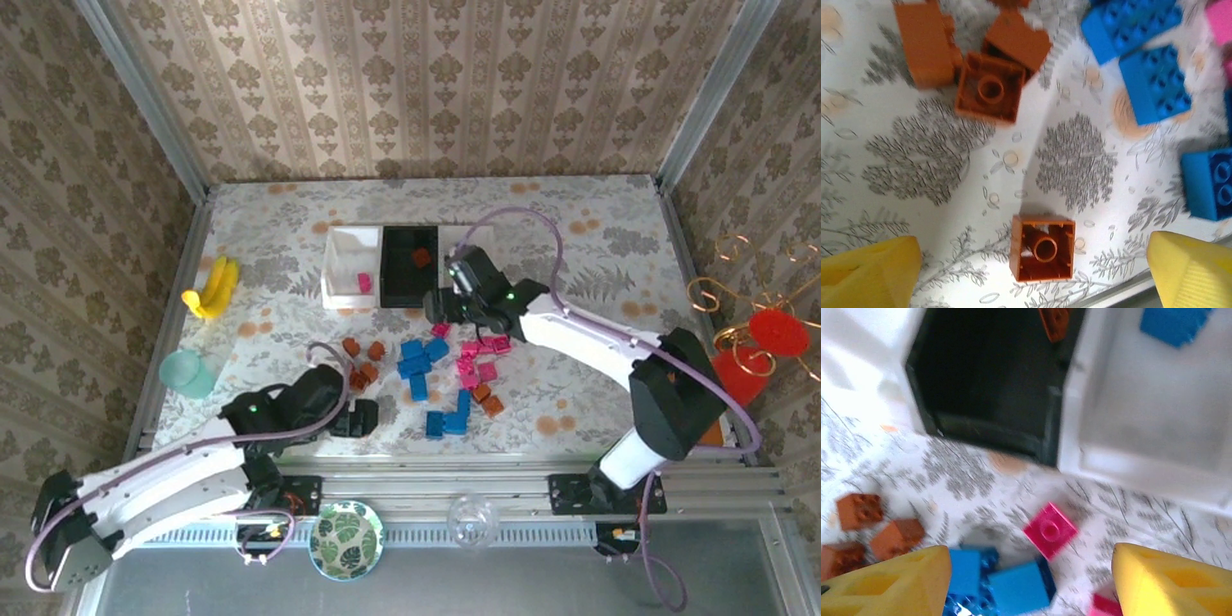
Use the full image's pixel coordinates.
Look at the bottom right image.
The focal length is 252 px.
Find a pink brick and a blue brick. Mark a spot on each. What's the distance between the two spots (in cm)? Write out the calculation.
Pink brick: at (1050, 529), depth ≈ 18.8 cm
Blue brick: at (1173, 321), depth ≈ 18.5 cm
Gap across the image ≈ 18.1 cm
Depth gap = 18.8 - 18.5 = 0.3 cm
Distance = sqrt(gap across the image^2 + depth gap^2) = sqrt(18.1^2 + 0.3^2) = 18.1 cm
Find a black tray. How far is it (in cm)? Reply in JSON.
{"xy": [994, 372], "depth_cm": 24.6}
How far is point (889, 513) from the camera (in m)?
0.25
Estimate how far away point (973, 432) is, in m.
0.20
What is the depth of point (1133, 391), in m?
0.21
